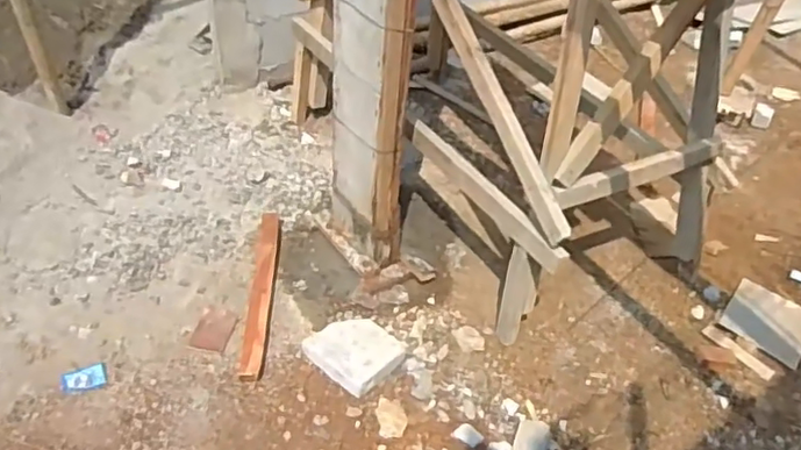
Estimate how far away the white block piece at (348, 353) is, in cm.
194.4
